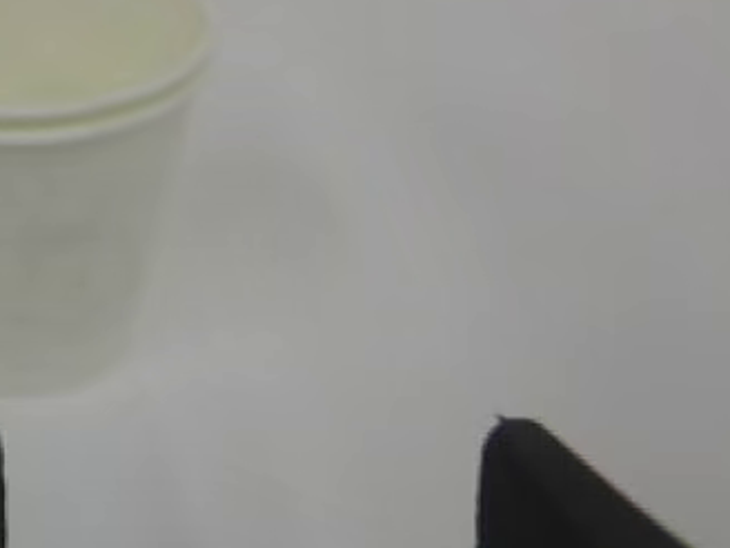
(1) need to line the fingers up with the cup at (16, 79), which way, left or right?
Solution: left
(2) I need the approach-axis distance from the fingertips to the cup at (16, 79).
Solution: 14.3 centimetres
